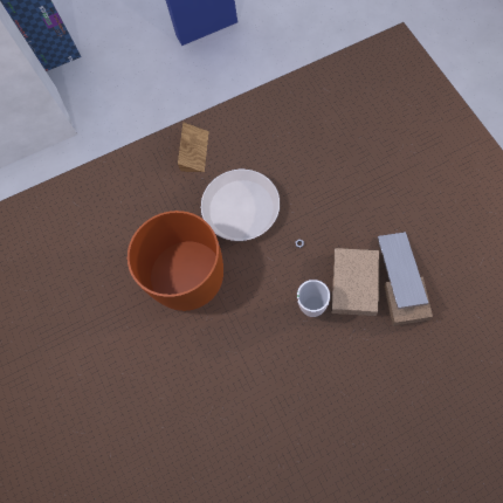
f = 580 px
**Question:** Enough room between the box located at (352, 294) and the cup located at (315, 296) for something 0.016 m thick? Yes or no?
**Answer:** No

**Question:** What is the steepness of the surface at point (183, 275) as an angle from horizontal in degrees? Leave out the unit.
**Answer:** 0

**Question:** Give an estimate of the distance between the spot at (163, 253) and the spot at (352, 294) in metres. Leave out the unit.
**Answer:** 0.320

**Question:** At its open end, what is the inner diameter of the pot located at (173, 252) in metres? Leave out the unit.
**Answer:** 0.128

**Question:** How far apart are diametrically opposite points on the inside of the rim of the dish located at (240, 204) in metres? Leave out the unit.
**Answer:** 0.129

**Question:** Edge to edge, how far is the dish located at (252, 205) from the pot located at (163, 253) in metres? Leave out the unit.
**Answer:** 0.015

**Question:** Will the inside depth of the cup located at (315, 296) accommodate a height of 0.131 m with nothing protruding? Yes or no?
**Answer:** No

